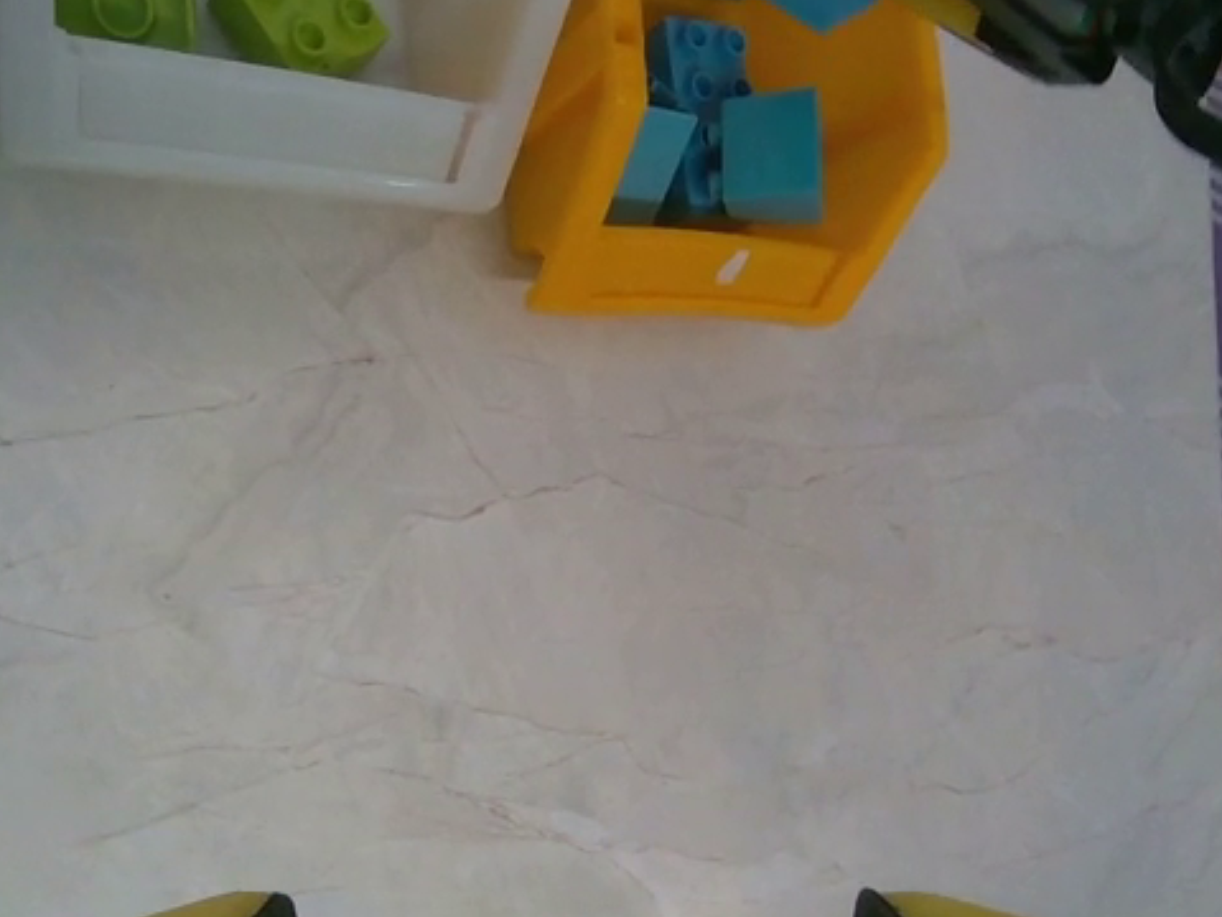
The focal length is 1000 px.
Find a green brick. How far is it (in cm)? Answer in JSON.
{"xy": [291, 11], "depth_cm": 25.2}
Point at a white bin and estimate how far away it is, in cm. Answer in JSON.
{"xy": [426, 131], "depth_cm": 24.9}
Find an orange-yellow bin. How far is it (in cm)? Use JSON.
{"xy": [874, 70], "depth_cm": 30.5}
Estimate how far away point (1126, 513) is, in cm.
48.4
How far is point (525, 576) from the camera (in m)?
0.310
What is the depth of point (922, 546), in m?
0.405
